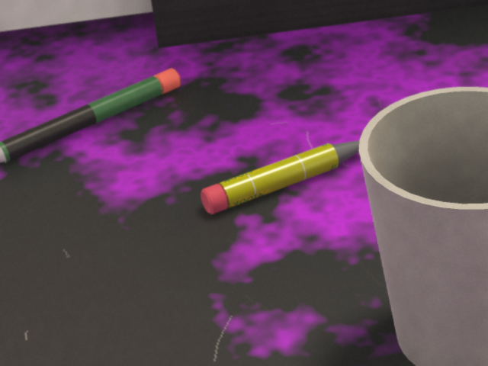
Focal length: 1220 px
What's the camera depth reading for the marker at (276,176)? Reply in plain English.

54.8 centimeters, roughly.

depth from camera for the spot at pixel (205,10)
Reply in plain English.

Depth: 66.4 centimeters.

Find out if the spot at pixel (133,296) is farther than 20 centimeters from the camera

yes

